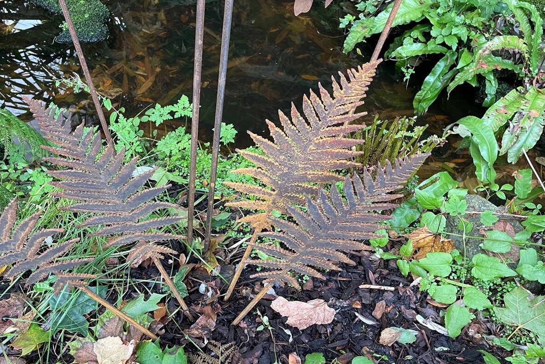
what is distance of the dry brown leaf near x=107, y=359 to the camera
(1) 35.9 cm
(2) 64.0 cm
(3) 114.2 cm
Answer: (2)
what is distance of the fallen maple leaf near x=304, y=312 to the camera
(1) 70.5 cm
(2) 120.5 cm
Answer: (1)
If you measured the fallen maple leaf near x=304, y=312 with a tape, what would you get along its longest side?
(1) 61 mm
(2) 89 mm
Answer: (2)
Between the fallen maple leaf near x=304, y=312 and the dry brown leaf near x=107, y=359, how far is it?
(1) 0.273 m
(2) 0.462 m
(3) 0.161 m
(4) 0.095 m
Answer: (1)
